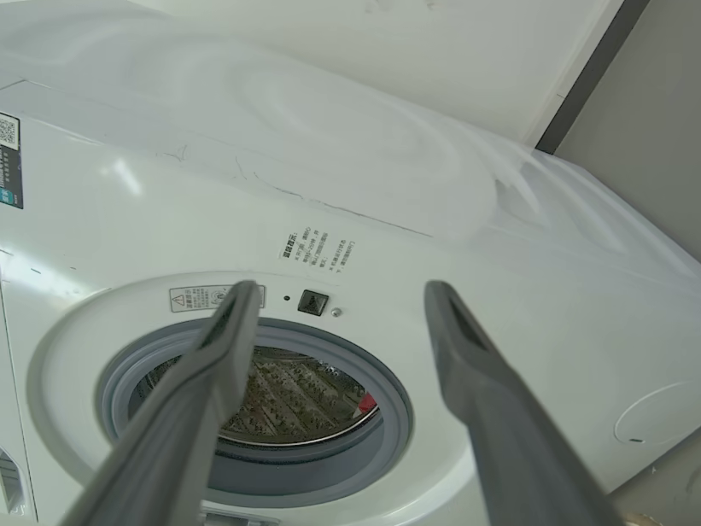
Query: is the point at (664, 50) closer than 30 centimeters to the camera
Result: No
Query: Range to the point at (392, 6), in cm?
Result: The depth is 75.8 centimeters.
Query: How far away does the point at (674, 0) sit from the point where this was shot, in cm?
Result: I'd estimate 70.0 centimeters.
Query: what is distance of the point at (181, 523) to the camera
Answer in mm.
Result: The point at (181, 523) sits about 62 millimeters away.
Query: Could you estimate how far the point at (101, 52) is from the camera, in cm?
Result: Looks like 37.6 centimeters.
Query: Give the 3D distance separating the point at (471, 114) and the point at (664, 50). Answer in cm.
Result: They're about 32.6 centimeters apart.
